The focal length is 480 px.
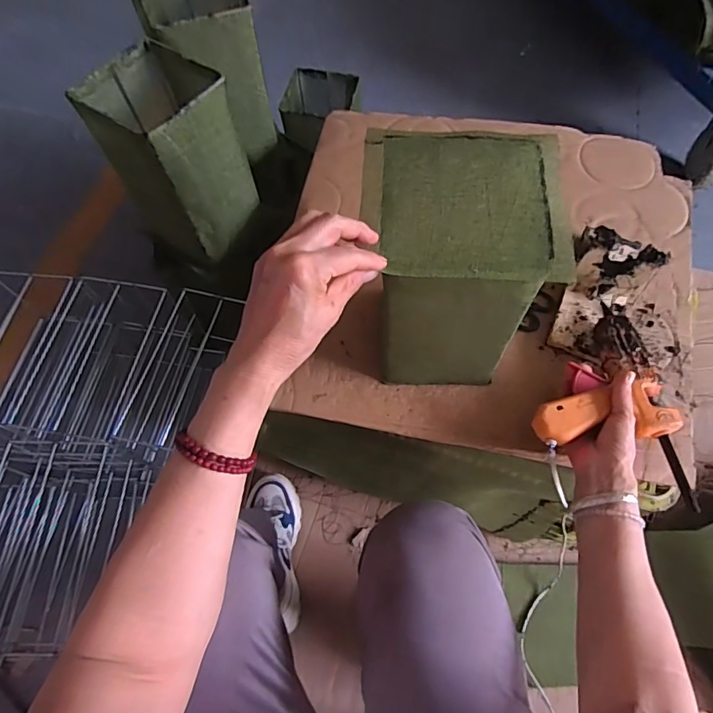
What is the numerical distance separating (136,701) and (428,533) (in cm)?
23.1

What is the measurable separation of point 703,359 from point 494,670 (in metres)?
0.88

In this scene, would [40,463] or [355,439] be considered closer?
[355,439]

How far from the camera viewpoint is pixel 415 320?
0.47 m

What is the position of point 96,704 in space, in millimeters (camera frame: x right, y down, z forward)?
(-144, 195, 267)

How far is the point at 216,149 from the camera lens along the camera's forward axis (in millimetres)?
690

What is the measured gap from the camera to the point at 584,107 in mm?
1380

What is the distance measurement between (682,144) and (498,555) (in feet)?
3.93

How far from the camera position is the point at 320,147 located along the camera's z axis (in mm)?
819

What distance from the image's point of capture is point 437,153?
16.76 inches

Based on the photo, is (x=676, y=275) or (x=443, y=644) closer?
(x=443, y=644)

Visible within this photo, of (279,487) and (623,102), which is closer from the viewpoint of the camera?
(279,487)

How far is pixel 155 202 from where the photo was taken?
732 mm

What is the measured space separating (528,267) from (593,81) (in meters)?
1.33

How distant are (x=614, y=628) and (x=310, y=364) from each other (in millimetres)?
429

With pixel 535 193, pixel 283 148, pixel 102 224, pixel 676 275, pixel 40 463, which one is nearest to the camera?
pixel 535 193

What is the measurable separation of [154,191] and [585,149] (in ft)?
2.18

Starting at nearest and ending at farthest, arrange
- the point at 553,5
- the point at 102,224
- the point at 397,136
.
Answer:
the point at 397,136 < the point at 102,224 < the point at 553,5

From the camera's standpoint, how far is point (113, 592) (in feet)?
1.01

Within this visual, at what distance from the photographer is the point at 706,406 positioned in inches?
35.91

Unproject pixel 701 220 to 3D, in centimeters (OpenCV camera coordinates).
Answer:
(85.5, -33.5, 114.2)

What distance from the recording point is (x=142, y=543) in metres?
0.32

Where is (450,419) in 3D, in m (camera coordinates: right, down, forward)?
(0.119, 0.080, 0.586)
